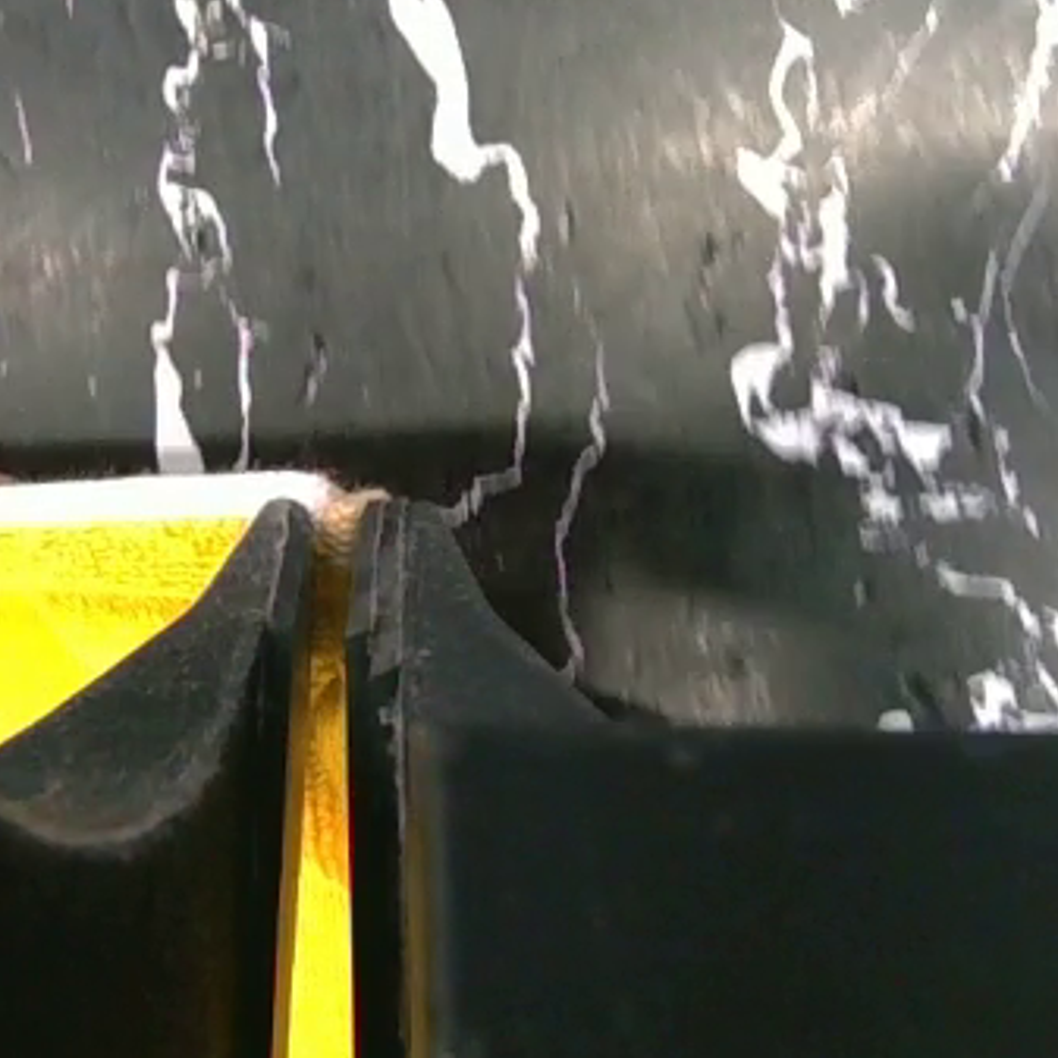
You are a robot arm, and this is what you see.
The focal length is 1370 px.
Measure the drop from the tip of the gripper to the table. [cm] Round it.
7 centimeters

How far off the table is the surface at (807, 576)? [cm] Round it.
0 centimeters

